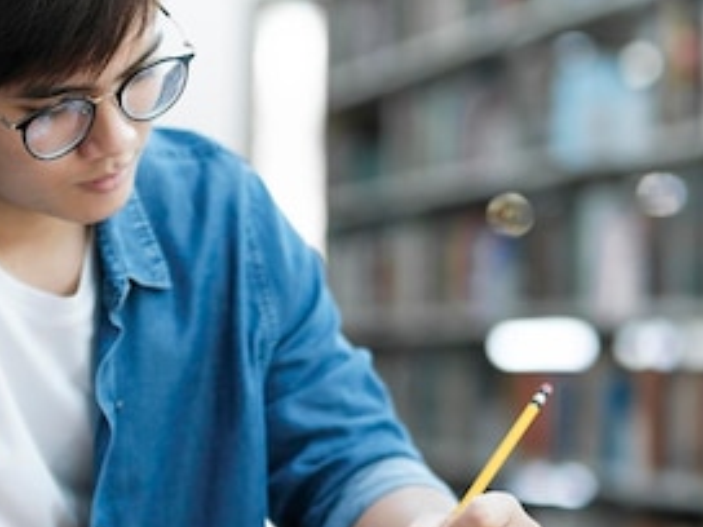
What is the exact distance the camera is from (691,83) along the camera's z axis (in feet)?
15.3

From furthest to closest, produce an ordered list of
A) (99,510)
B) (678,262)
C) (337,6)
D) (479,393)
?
(337,6)
(479,393)
(678,262)
(99,510)

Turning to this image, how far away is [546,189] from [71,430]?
410 centimetres

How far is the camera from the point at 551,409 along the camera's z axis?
225 inches

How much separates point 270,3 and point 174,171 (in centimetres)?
598

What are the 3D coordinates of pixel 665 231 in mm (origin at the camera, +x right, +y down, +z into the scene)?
(726, -76, 4871)

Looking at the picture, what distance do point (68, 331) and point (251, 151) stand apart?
19.9 ft

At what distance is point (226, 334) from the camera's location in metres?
1.74

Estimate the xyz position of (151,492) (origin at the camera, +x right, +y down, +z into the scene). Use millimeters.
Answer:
(-160, 183, 1668)

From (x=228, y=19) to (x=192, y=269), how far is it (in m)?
6.10

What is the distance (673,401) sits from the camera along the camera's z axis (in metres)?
4.92

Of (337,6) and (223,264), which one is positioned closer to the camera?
(223,264)

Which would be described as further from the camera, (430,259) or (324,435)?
(430,259)

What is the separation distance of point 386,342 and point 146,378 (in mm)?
5364

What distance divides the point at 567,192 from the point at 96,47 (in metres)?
4.21

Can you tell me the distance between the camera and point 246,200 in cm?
179

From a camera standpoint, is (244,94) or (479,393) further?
(244,94)

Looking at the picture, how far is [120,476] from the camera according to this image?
1647 millimetres

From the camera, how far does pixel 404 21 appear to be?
6.60 metres

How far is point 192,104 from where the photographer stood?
25.1 ft

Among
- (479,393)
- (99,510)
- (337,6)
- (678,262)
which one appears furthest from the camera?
(337,6)

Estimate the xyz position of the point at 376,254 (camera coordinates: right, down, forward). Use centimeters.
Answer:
(8, -3, 699)

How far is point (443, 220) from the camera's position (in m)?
6.50
